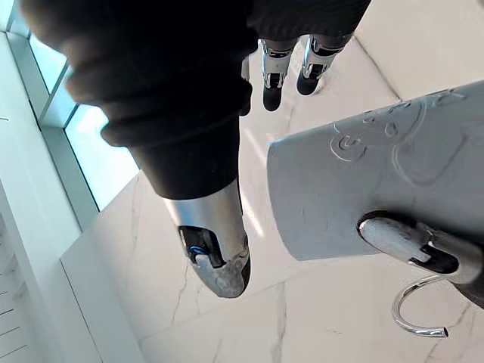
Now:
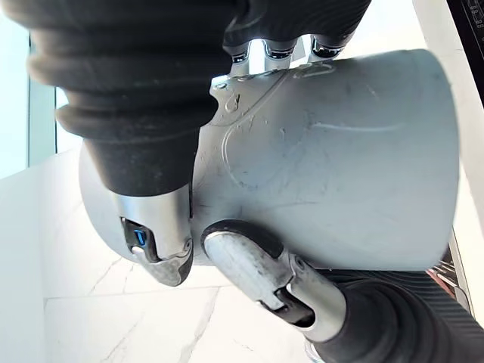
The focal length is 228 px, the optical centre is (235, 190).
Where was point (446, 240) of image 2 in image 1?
out of view
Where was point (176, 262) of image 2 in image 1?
on the gripper
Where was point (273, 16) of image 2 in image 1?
on the gripper
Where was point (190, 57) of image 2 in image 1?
on the gripper
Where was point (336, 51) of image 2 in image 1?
on the gripper
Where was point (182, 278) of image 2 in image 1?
on the gripper
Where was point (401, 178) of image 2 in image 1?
out of view
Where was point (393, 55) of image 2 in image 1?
out of view
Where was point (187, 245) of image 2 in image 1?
on the gripper
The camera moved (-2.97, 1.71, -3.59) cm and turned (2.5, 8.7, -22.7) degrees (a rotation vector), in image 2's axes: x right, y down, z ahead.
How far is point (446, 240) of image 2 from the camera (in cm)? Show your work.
In image 1: out of view, so can't triangulate
Depth: about 6.6 cm
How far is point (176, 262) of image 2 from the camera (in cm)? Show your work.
In image 1: it moves with the camera, so can't triangulate
Depth: about 8.3 cm
